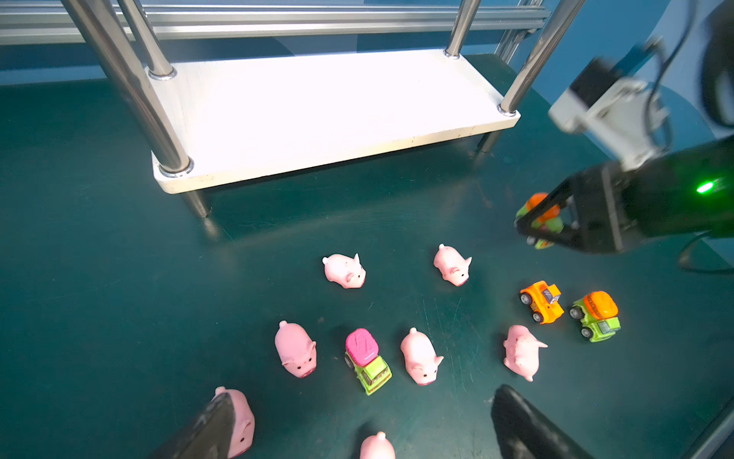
Say whether the orange car @ column 542, row 302 is left of the gripper. Write 1 for yes and 0 for no.
0
Quick one: depth of the orange car @ column 542, row 302 in centimetres? Digits only.
30
Determine how far the end effector tips are from the pink-topped truck @ column 367, row 362. Give it in centimetres. Digits only.
14
